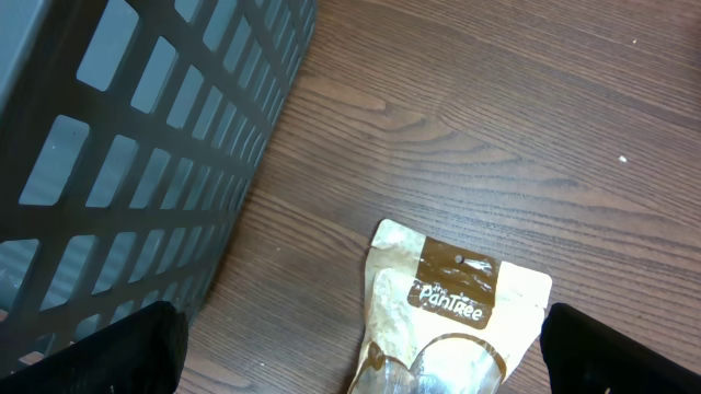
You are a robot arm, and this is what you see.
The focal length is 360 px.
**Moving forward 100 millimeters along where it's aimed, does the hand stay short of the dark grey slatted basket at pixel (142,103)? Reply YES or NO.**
NO

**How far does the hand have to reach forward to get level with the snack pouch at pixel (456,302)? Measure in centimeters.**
The snack pouch at pixel (456,302): 16.0 centimeters.

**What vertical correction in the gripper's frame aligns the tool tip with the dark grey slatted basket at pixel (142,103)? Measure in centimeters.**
In the gripper frame, the vertical correction needed to align with the dark grey slatted basket at pixel (142,103) is 4.7 centimeters up.

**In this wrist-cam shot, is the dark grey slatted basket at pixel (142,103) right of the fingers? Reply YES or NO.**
NO

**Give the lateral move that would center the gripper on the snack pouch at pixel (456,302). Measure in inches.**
For the snack pouch at pixel (456,302): 3.5 inches to the right.

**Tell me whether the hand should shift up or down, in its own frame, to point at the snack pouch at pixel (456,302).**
In the end effector's frame, pointing straight at the snack pouch at pixel (456,302) requires the gripper to move down.

